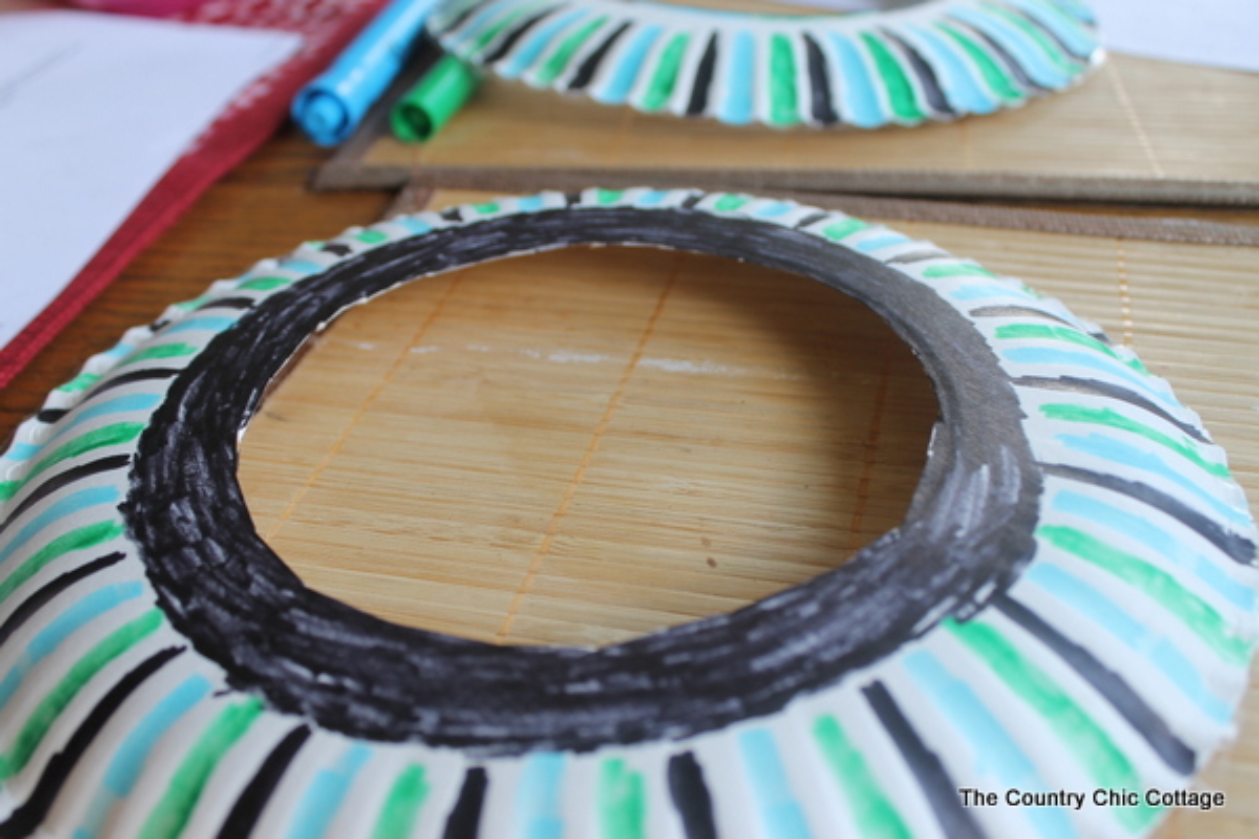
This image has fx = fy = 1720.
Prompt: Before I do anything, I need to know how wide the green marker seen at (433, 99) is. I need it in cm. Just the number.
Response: 1.5

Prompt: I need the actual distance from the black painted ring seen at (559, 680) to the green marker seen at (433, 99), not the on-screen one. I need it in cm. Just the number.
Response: 28.9

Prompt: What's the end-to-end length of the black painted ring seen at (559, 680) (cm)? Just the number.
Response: 15.0

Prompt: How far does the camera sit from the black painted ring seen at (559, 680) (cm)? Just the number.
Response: 27.2

